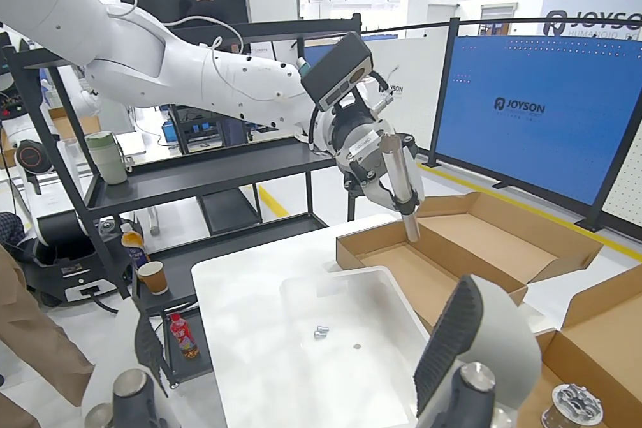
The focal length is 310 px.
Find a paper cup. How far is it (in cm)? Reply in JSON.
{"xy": [152, 273], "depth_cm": 107.4}
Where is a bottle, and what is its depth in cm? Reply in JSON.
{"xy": [180, 329], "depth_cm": 117.1}
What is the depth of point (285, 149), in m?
1.140
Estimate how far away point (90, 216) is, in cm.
81.1
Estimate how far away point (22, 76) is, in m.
0.595
